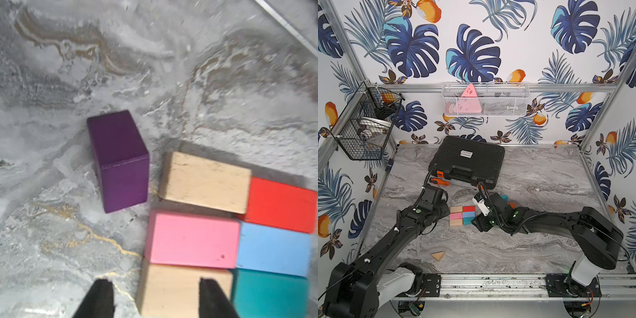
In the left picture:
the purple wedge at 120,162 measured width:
3 cm
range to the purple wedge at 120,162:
16 cm
